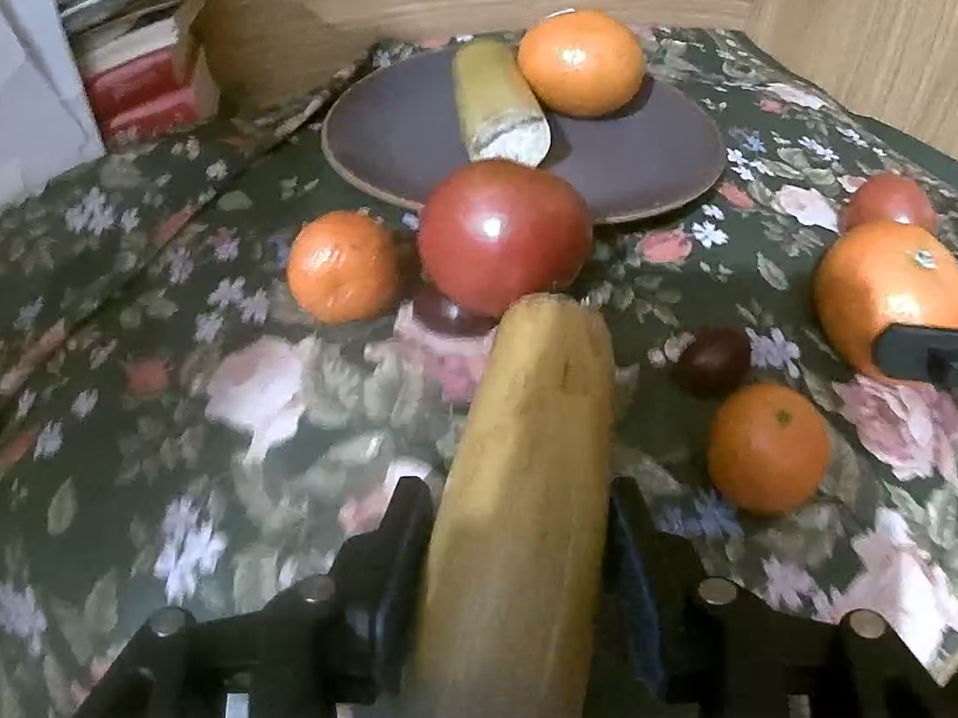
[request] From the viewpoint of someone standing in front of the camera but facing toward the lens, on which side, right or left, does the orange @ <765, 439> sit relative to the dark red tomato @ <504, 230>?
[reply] left
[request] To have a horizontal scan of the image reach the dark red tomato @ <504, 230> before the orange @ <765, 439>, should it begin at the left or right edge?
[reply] left
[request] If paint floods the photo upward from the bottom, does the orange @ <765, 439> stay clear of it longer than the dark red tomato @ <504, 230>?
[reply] no
